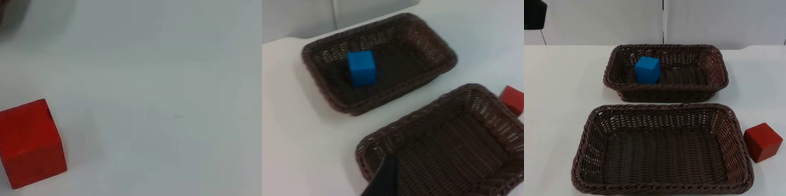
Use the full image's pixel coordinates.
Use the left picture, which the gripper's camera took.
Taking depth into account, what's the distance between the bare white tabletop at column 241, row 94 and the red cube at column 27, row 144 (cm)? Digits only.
21.3
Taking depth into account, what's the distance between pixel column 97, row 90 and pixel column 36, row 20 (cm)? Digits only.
12.9
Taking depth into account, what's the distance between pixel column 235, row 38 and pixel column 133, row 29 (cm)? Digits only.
10.9
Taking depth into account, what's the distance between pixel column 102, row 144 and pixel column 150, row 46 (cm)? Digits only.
13.4
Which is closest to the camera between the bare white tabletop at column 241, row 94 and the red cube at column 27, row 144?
red cube
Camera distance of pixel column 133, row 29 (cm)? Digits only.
56.4
